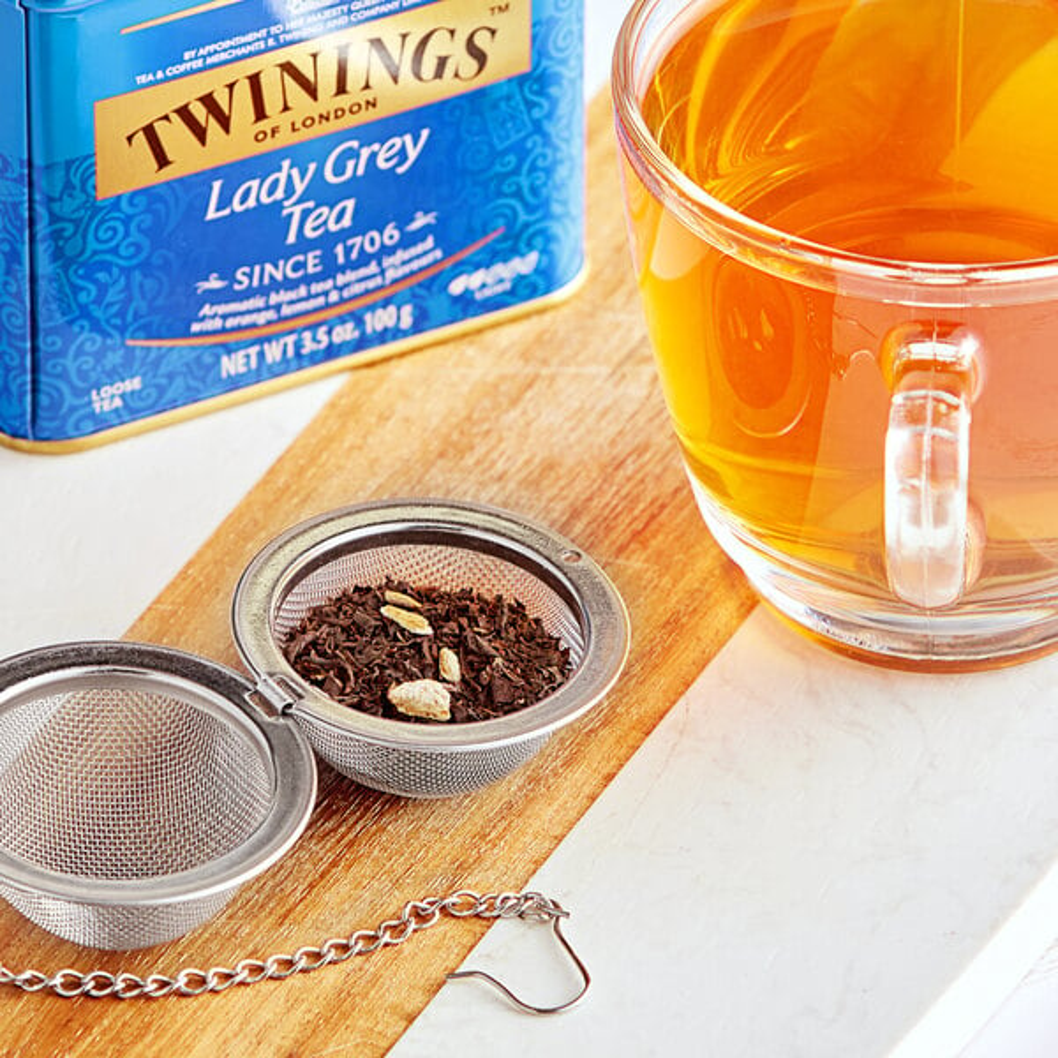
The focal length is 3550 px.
Query: What's the 3D distance the glass cup handle near [930, 462] to the stainless steel mesh near [447, 568]?
Result: Estimated: 9.4 centimetres.
Query: Straight-line distance, the loose black tea leaf near [425, 655] to the chain hook clasp near [561, 938]?
Result: Roughly 4.9 centimetres in a straight line.
Query: Say whether the stainless steel mesh near [447, 568] is located less than 69 centimetres from the camera that shot this. Answer yes or no.
Result: Yes
Query: Camera distance of the glass cup handle?
Result: Close to 46.7 centimetres.
Query: Give me the range from the camera to the loose black tea leaf.
Result: Roughly 51.0 centimetres.
Query: Okay, point [752, 249] versus point [533, 69]: which one's closer to the camera?
Result: I'd say point [752, 249].
